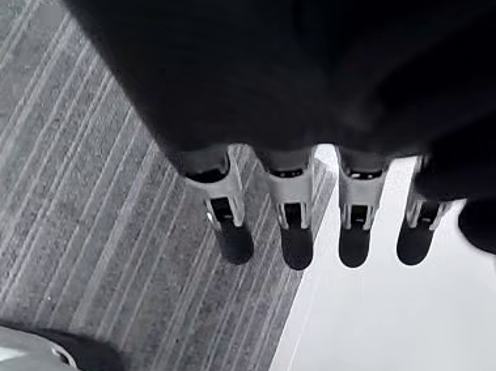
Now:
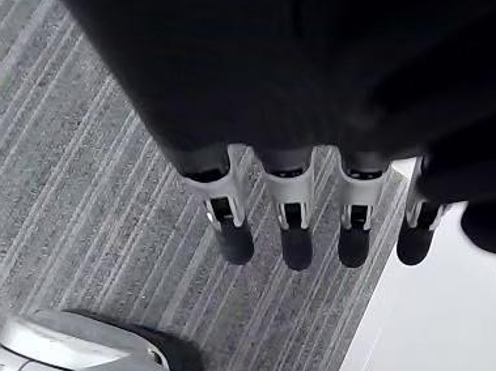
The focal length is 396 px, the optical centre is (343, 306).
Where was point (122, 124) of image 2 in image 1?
[11, 114]
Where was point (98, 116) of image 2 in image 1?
out of view
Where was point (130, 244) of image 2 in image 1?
[29, 242]
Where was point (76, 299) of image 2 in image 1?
out of view
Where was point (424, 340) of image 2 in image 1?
[344, 321]
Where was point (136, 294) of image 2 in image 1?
[41, 296]
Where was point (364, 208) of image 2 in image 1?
on the gripper
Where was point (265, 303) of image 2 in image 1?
[187, 297]
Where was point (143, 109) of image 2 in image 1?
on the gripper
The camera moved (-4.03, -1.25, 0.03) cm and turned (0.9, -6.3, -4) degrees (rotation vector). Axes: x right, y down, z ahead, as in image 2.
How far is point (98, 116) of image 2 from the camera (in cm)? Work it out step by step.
In image 1: out of view, so can't triangulate
Depth by eye ~ 51.7 cm
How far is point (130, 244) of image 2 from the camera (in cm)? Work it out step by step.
In image 1: (29, 242)
Lens distortion: small
Corrected for the turn = (29, 242) rotated by (-0.9, 6.3, 4) degrees = (100, 234)
Disparity in x = 100 - 130 = -30 px
Pixels from centre = 100 - 343 = -243 px
Depth = (focal length * move right - pixels from centre * move ahead) / disparity = (396 * (-4.03) - (-243) * 0.03) / (-30) = (-1595.88 - (-7.29)) / (-30) = -1588.59 / (-30) = 53.0 cm
